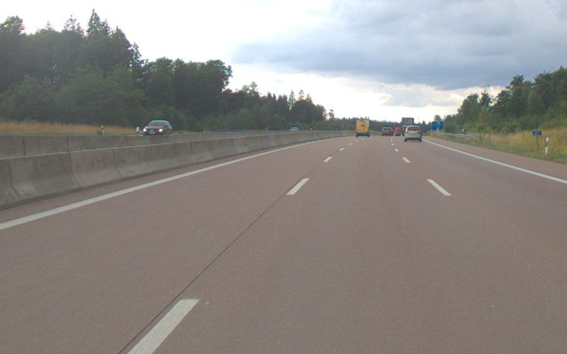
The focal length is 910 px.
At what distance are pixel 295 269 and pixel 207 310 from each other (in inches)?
89.4

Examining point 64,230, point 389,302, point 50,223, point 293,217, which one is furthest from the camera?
point 293,217

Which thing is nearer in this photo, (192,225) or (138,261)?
(138,261)

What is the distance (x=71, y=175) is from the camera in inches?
800

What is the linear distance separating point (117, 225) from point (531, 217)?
6725mm

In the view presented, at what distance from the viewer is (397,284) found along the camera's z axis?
8791mm

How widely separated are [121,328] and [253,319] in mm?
991

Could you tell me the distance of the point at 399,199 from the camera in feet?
61.1

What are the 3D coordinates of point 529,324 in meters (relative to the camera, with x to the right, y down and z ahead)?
(1.90, 1.10, 6.98)

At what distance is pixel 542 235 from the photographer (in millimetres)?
12619

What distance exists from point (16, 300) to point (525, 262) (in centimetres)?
536

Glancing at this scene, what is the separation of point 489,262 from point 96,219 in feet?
22.9

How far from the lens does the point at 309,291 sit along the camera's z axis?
848cm

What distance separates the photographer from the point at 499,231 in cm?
1313

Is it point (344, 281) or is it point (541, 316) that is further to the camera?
point (344, 281)

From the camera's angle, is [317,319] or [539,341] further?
[317,319]

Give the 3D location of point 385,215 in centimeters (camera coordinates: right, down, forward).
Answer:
(173, 62, 1548)

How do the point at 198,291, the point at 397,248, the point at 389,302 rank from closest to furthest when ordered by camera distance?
the point at 389,302
the point at 198,291
the point at 397,248

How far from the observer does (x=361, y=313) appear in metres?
7.46

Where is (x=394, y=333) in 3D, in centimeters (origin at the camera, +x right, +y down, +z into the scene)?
(82, 110, 671)

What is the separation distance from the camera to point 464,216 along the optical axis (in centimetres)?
1524

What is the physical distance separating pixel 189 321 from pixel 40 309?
1.30 meters

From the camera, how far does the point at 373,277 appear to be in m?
9.26
